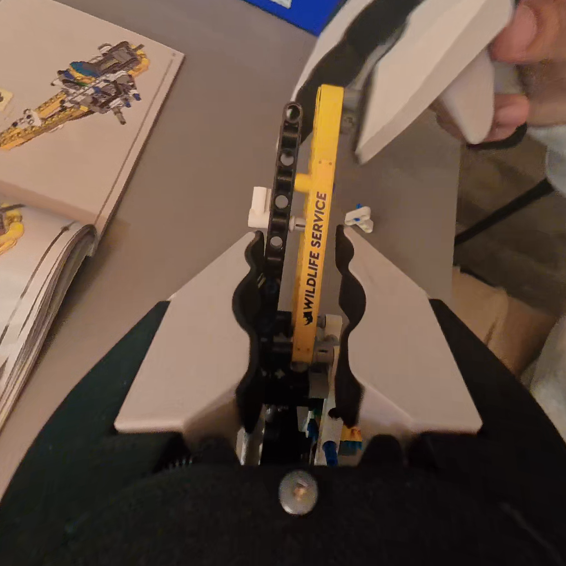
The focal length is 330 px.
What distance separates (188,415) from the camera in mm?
67

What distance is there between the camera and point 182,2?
0.986 ft

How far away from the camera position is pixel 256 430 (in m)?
0.127

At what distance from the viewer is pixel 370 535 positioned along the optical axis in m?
0.047

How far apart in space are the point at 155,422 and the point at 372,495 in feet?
0.136

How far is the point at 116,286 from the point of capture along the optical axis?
0.207m

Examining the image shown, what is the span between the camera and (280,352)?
0.124 m

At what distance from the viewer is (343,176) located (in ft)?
0.940

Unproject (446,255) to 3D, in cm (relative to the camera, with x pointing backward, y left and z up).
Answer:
(-29.0, -15.0, 2.5)

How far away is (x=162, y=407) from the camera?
0.227 ft

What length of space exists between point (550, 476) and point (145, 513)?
0.065 metres

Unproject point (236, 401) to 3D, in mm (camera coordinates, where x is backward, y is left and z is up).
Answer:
(-70, 9, -24)

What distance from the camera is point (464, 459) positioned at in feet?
0.190

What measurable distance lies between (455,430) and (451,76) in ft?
0.328

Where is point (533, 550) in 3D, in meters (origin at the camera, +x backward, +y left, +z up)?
(-0.044, -0.034, -0.036)
